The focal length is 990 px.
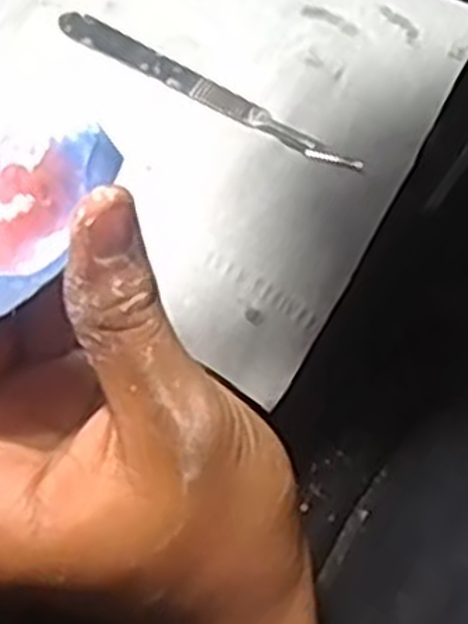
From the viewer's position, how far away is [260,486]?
0.258 metres

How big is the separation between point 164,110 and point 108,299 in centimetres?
15.7

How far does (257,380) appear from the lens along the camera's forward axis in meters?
0.335

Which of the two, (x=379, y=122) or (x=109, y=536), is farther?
(x=379, y=122)

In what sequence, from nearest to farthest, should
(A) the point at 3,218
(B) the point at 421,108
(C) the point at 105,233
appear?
(C) the point at 105,233 < (A) the point at 3,218 < (B) the point at 421,108

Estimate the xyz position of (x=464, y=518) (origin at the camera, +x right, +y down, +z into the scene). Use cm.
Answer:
(7.0, 6.2, 31.8)

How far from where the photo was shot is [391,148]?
35.9 cm

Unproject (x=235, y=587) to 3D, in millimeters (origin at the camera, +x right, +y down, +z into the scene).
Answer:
(0, 68, 261)

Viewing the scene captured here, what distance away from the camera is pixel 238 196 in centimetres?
35.5

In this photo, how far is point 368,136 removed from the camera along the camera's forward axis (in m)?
0.363

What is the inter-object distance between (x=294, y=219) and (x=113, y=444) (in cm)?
13.0

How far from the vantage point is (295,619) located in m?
0.275

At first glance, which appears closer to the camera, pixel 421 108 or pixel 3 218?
pixel 3 218

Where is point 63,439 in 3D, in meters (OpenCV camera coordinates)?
(-0.047, 0.034, 0.277)

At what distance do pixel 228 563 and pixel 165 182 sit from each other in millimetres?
149

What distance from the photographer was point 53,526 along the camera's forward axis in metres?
0.238

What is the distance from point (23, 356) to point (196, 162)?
11.5 centimetres

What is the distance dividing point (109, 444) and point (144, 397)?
0.057 ft

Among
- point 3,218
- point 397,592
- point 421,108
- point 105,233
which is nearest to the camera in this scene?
point 105,233

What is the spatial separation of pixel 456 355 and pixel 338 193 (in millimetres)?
85

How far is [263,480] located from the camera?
0.259 metres

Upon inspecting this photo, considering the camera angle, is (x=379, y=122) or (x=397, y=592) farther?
(x=379, y=122)

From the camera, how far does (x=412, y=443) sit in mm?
369
